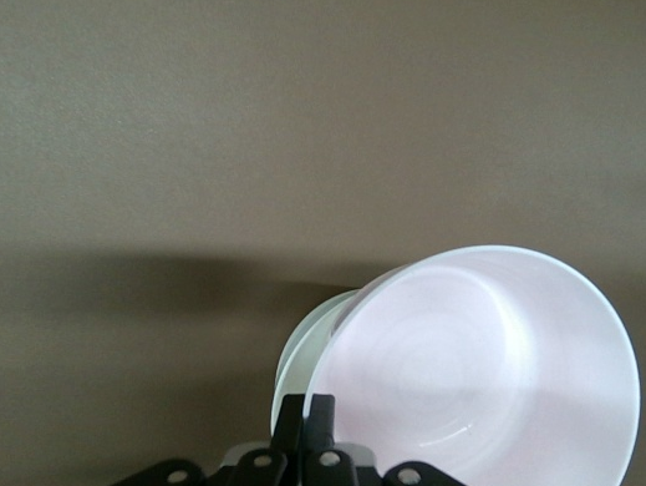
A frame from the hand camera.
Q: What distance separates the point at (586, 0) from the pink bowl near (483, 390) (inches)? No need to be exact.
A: about 10 in
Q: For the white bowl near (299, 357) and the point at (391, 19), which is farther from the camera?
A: the point at (391, 19)
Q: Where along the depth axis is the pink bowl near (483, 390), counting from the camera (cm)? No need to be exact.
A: about 21 cm
